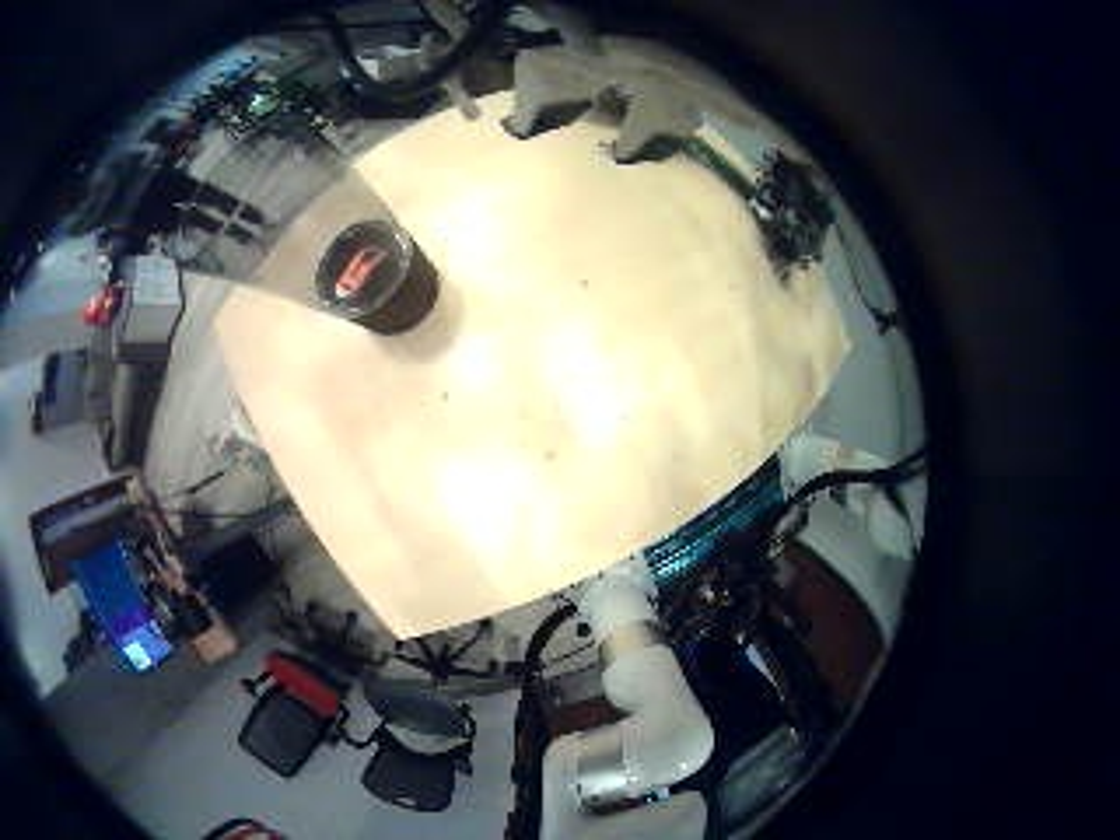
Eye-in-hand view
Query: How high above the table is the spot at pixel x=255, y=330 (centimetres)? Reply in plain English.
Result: Its height is 0.0 centimetres.
